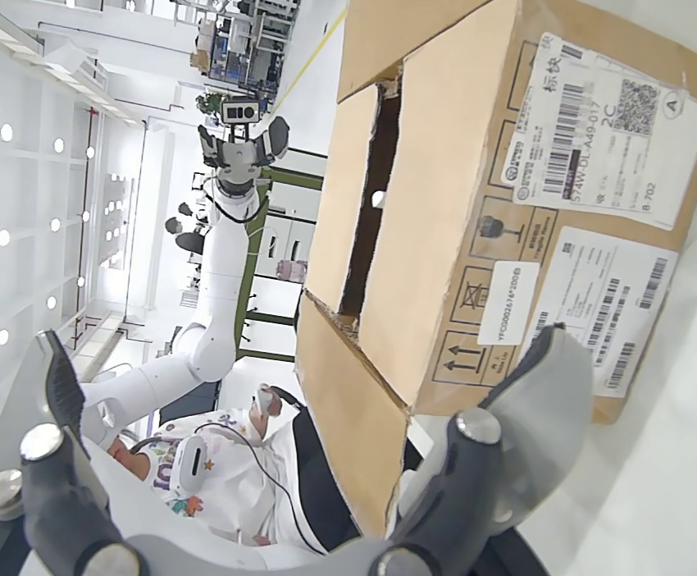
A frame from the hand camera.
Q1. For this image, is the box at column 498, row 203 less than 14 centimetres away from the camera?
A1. no

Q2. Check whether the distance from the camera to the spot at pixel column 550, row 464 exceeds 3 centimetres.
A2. yes

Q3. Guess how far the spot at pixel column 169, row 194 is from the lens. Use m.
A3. Roughly 6.749 metres.

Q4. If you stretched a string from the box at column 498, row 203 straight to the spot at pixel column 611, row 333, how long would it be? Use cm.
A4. Just about 11.9 centimetres.

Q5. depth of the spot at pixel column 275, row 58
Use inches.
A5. Around 222.8 inches.

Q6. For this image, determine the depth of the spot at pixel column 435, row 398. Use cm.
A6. Depth: 25.0 centimetres.

